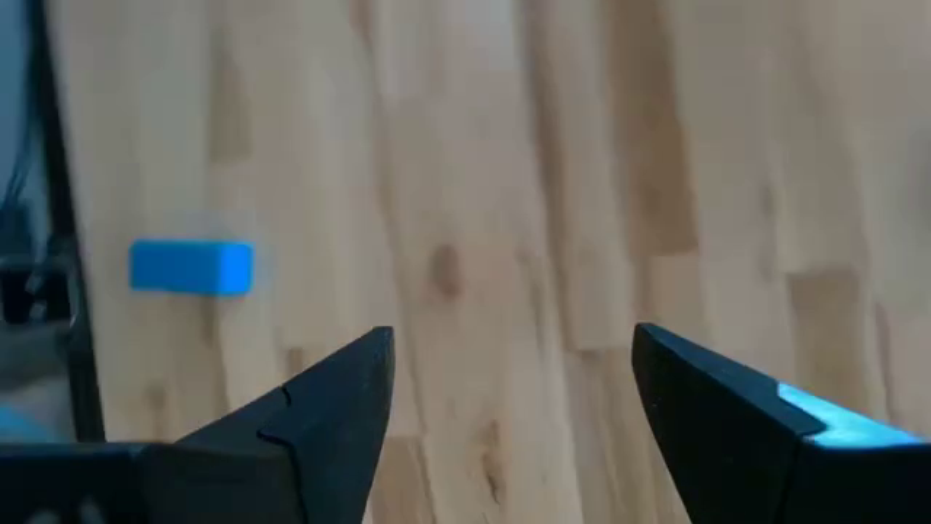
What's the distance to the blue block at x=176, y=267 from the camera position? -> 28.2 centimetres
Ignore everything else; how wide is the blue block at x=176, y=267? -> 3.2 centimetres
